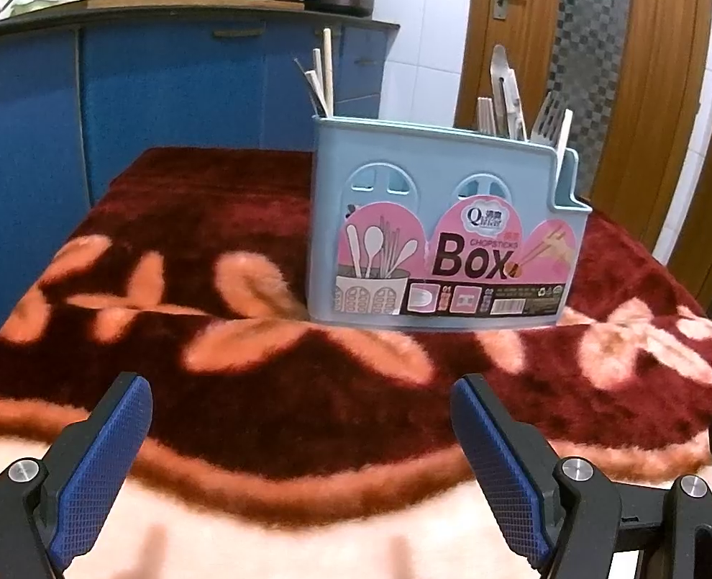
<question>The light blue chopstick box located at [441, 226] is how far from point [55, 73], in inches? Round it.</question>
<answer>approx 22 inches</answer>
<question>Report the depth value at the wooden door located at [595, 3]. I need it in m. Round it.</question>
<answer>The depth is 1.10 metres.</answer>
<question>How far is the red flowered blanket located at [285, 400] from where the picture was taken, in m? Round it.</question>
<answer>Looks like 0.21 metres.</answer>
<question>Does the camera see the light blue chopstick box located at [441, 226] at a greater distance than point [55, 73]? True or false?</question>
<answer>False</answer>
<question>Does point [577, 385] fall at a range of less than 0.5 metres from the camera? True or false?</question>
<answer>True</answer>
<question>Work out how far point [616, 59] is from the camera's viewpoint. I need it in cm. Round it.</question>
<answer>Around 117 centimetres.</answer>
